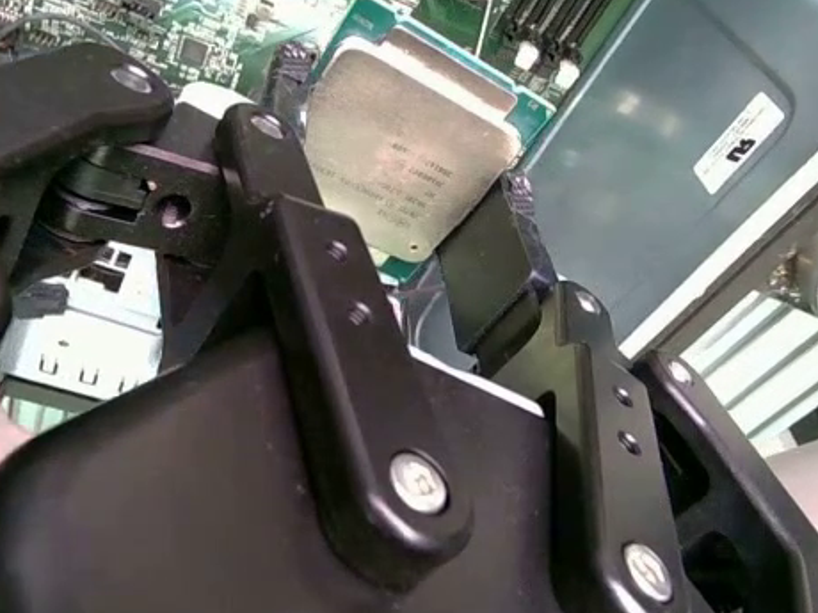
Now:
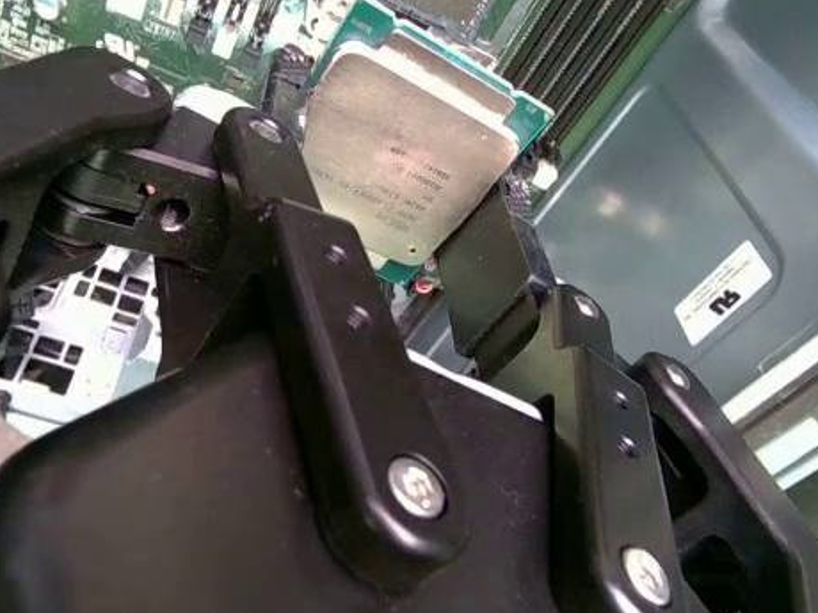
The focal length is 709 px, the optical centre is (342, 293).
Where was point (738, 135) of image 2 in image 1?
[750, 5]
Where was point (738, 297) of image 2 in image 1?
[753, 143]
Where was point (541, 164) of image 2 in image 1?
[563, 64]
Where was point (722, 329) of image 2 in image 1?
[738, 174]
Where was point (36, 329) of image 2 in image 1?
hidden
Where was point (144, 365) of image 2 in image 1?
hidden
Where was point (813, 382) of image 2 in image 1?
out of view
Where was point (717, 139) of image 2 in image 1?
[730, 13]
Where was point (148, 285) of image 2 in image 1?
hidden
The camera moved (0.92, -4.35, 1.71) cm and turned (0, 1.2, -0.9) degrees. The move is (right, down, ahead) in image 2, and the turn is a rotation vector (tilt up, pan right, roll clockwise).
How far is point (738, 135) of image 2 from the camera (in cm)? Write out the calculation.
Same point in image 1: (750, 5)
Lens distortion: small
With the camera's turn undone = (750, 5) rotated by (0, -1.2, 0.9) degrees = (735, 15)
Shift in y = 15 − 135 = -120 px
Pixels from centre = 15 − 293 = -278 px
Depth = (focal length × move down − pixels from centre × move ahead) ÷ shift = (709 × (-4.35) − (-278) × 1.71) ÷ (-120) = (-3084.15 − (-475.38)) ÷ (-120) = -2608.77 ÷ (-120) = 21.7 cm
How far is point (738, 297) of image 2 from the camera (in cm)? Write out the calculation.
Same point in image 1: (753, 143)
Lens distortion: small
With the camera's turn undone = (753, 143) rotated by (0, -1.2, 0.9) degrees = (736, 151)
Shift in y = 151 − 297 = -146 px
Pixels from centre = 151 − 293 = -142 px
Depth = (focal length × move down − pixels from centre × move ahead) ÷ shift = (709 × (-4.35) − (-142) × 1.71) ÷ (-146) = (-3084.15 − (-242.82)) ÷ (-146) = -2841.33 ÷ (-146) = 19.5 cm
